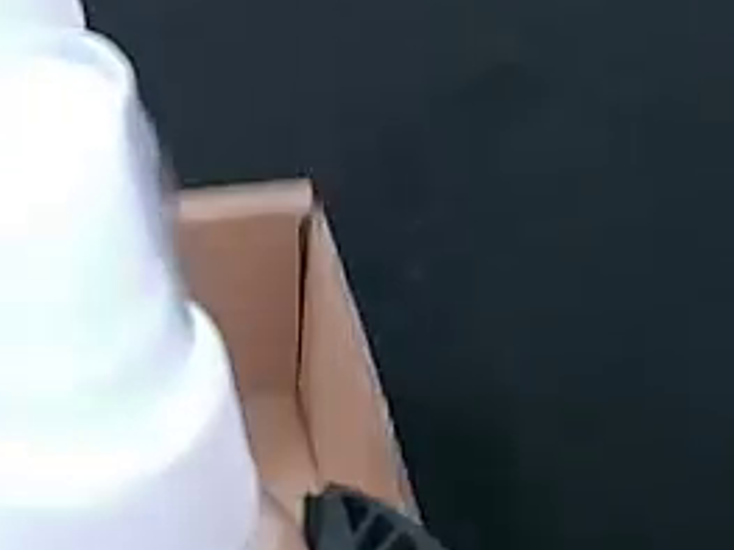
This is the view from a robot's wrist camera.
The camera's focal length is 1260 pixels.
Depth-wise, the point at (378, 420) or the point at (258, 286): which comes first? point at (378, 420)
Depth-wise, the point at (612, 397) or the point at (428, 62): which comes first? point at (612, 397)
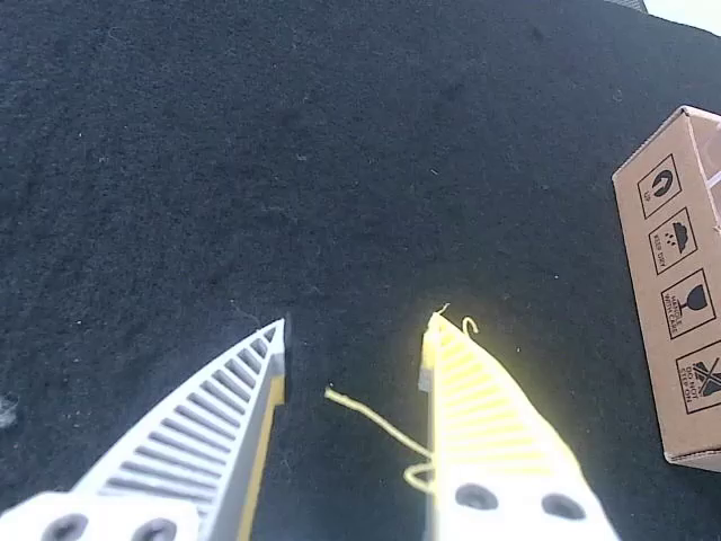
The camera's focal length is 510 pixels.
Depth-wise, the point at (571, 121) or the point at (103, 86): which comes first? point at (103, 86)
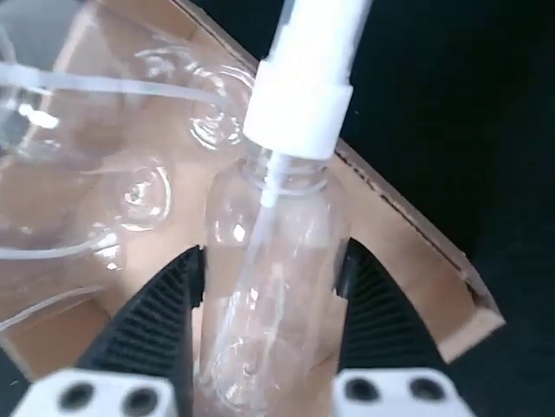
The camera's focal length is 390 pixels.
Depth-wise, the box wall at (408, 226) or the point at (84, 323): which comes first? box wall at (408, 226)
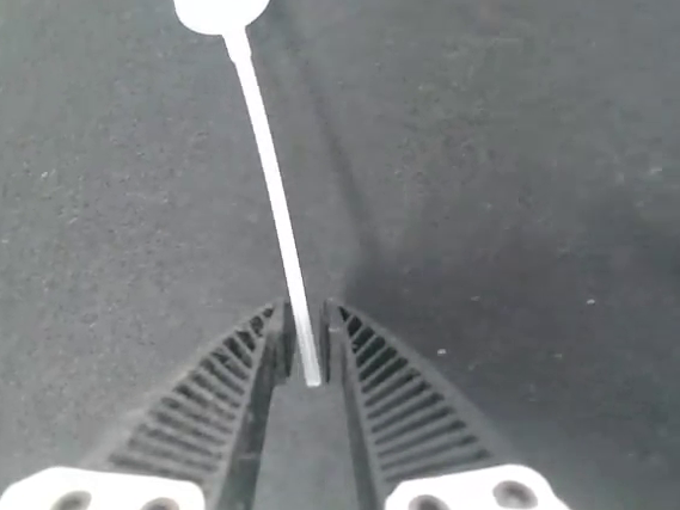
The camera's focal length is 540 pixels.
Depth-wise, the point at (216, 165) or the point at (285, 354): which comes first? point at (285, 354)
